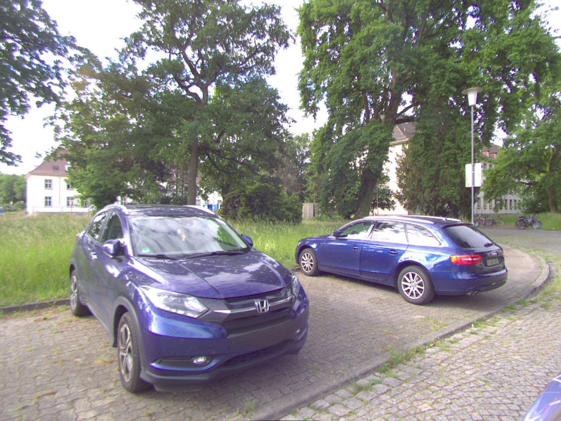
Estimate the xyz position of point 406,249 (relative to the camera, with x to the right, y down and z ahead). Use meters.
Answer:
(2.21, 0.67, 6.09)

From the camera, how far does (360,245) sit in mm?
6920

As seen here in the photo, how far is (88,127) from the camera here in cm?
4442

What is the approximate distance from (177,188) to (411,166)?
30.1 m

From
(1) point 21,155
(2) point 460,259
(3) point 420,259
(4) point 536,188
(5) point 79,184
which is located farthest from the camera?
(4) point 536,188

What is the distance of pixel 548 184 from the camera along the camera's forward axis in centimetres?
4413

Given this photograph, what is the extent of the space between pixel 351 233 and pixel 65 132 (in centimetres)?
4873

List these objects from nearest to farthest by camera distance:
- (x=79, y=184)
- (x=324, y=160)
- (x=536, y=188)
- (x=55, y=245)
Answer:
(x=55, y=245), (x=324, y=160), (x=79, y=184), (x=536, y=188)

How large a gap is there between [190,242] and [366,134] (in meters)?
18.0

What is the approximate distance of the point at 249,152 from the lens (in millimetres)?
25815

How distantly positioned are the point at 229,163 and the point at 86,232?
23655 millimetres

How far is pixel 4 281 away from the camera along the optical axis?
5.84 metres

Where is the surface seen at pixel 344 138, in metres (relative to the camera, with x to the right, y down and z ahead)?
(4.28, -4.65, 23.24)

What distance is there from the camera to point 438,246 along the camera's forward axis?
18.8ft

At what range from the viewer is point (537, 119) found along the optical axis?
46095mm

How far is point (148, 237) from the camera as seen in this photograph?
18.1ft

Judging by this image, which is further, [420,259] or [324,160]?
[324,160]

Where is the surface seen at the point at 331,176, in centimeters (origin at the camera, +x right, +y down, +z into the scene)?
(386, -242, 2596)

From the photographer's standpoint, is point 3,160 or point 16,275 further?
point 3,160

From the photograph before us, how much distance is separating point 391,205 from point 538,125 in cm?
2127

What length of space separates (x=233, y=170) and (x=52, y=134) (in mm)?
30030

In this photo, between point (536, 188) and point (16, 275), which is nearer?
point (16, 275)

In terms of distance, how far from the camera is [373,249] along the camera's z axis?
6.66 metres
